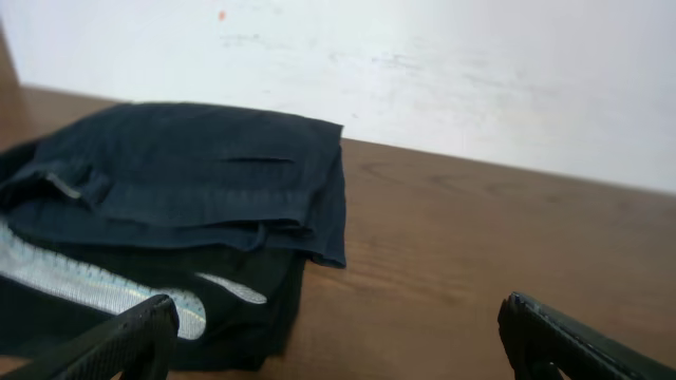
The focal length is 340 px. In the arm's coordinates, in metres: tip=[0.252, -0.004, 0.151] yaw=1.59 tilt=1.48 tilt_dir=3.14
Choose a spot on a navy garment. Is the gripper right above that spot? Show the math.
Navy garment: at (161, 175)
Going straight down, the gripper lands: below the picture
Offset right in the picture ≈ -0.139 m
Offset up in the picture ≈ 0.195 m
Picture right, in the arm's axes = (cos(yaw), sin(yaw)) = (cos(1.59), sin(1.59)) = (-0.019, 1.000)
Picture up, in the arm's axes = (-sin(yaw), cos(yaw)) = (-1.000, -0.019)
Move = offset right × picture right + offset up × picture up = -0.139 × (-0.019, 1.000) + 0.195 × (-1.000, -0.019) = (-0.192, -0.143) m
Goal = tip + move = (0.252, -0.004) + (-0.192, -0.143) = (0.060, -0.147) m
Distance to move = √((-0.192)² + (-0.143)²) = 0.239 m
Lined up (within 0.02 m)? 0.239 ≥ 0.02, so no
